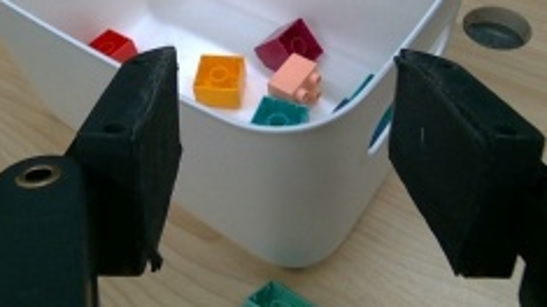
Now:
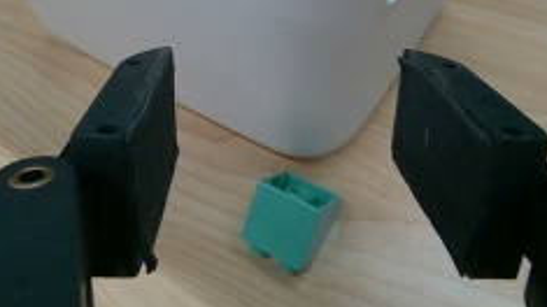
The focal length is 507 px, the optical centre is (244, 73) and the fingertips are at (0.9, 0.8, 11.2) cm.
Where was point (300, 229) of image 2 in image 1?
out of view
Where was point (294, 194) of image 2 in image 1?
out of view
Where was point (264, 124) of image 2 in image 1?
[252, 232]
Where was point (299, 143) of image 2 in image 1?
[284, 252]
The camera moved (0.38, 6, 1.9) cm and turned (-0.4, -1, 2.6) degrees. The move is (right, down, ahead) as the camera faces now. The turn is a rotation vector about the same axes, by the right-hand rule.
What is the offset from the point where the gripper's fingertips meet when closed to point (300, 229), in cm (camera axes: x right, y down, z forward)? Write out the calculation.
Match in image 1: out of view, so can't triangulate
Depth by eye: about 21.5 cm
Right of the camera = (x - centre x) * depth / focal length = (300 - 244) * 21.5 / 507 = 2.4 cm
Down from the camera = (y - centre y) * depth / focal length = (229 - 73) * 21.5 / 507 = 6.6 cm
From the fingertips = (right, down, depth) - fingertips = (2.4, 6.6, 21.5) - (0.9, 0.8, 11.2) = (1.5, 5.8, 10.3) cm
Is that point where the fingertips would close? no
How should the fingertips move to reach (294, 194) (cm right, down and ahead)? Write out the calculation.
Match in image 1: out of view, so can't triangulate
Depth by eye: about 23.6 cm
Right of the camera = (x - centre x) * depth / focal length = (294 - 244) * 23.6 / 507 = 2.3 cm
Down from the camera = (y - centre y) * depth / focal length = (194 - 73) * 23.6 / 507 = 5.6 cm
From the fingertips = (right, down, depth) - fingertips = (2.3, 5.6, 23.6) - (0.9, 0.8, 11.2) = (1.4, 4.8, 12.4) cm
Is that point where the fingertips would close? no
